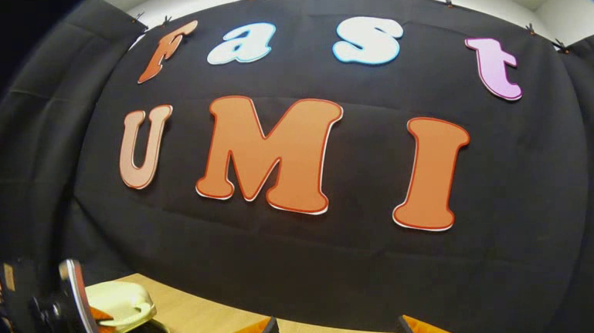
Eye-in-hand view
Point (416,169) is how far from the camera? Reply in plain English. Point (416,169) sits 525 mm from the camera.
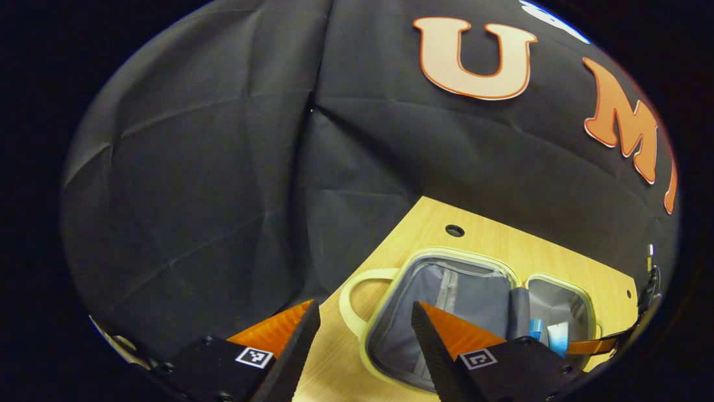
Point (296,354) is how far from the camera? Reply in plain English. Point (296,354) sits 72 mm from the camera.
